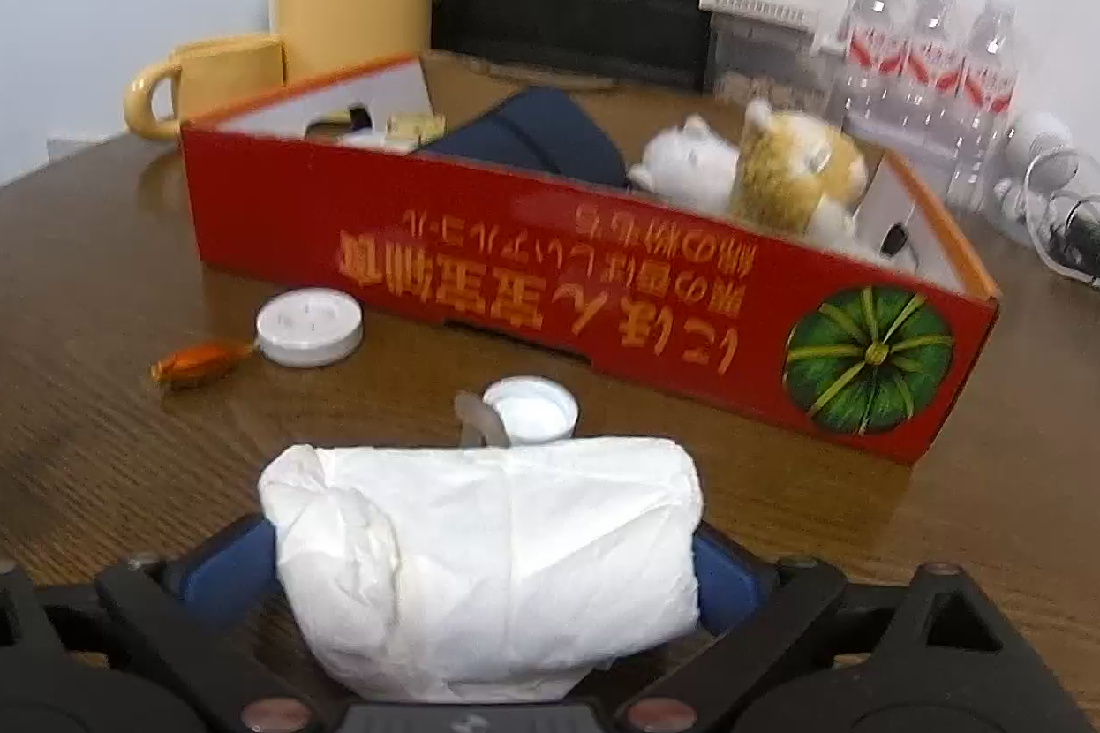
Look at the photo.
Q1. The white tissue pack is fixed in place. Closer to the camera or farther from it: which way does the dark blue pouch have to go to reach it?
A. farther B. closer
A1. B. closer

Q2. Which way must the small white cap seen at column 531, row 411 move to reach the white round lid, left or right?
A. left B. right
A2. A. left

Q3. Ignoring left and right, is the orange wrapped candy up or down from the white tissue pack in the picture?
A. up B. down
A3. A. up

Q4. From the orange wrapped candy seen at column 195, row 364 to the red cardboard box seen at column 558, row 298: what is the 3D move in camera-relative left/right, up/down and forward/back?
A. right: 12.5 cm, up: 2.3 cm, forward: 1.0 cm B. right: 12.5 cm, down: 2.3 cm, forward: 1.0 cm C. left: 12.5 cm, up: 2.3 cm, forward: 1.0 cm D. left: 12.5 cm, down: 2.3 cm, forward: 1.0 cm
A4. A. right: 12.5 cm, up: 2.3 cm, forward: 1.0 cm

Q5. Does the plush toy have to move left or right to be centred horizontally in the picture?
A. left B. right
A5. A. left

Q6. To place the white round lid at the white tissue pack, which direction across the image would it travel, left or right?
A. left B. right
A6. B. right

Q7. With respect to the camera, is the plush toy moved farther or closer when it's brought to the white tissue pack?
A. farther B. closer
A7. B. closer

